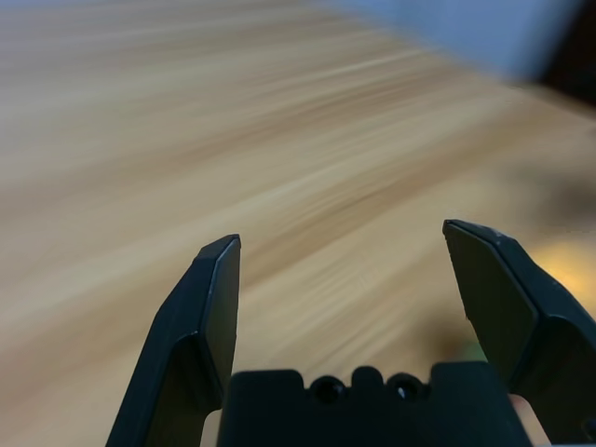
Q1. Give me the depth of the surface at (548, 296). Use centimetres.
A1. roughly 7.8 cm

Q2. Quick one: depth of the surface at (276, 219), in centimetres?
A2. roughly 37.1 cm

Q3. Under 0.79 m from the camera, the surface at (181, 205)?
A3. yes

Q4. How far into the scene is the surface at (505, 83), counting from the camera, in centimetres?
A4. roughly 68.7 cm

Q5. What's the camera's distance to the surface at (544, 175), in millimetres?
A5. roughly 477 mm

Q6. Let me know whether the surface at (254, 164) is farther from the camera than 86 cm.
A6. no

